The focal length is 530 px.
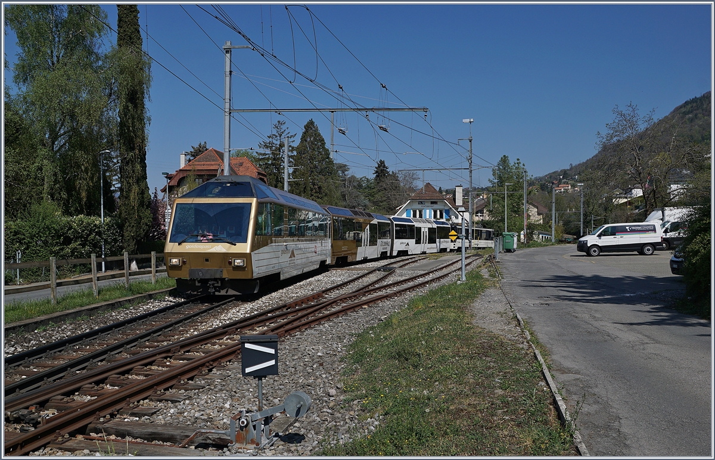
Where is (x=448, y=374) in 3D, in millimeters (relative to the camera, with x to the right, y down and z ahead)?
(1198, 1905, 6984)

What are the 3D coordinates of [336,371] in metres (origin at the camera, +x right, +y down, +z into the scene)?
(-0.33, 2.23, 8.34)

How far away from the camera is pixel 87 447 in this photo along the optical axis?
527cm

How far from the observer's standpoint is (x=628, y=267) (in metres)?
25.2

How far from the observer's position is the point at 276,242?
53.0 feet

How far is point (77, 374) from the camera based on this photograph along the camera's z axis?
7703mm

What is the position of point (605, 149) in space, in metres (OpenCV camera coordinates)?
(18.56, -6.04, 39.62)

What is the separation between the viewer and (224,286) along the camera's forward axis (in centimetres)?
1449

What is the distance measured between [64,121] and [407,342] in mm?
25566

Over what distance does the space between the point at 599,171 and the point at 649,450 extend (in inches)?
1514

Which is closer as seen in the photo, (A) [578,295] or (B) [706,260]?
(B) [706,260]

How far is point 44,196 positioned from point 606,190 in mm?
36571

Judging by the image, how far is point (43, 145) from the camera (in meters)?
27.5

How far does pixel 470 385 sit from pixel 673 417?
7.09 feet

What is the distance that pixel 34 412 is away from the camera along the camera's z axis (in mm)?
6219

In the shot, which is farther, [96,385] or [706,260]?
[706,260]

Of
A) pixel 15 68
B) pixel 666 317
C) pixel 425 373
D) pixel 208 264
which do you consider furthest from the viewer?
pixel 15 68

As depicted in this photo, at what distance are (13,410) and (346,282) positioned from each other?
46.4ft

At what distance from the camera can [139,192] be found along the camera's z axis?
101 feet

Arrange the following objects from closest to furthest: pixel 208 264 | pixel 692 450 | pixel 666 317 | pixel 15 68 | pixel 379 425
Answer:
pixel 692 450, pixel 379 425, pixel 666 317, pixel 208 264, pixel 15 68

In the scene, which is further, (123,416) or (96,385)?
(96,385)

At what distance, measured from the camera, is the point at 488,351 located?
8.14m

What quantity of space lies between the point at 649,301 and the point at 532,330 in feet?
18.9
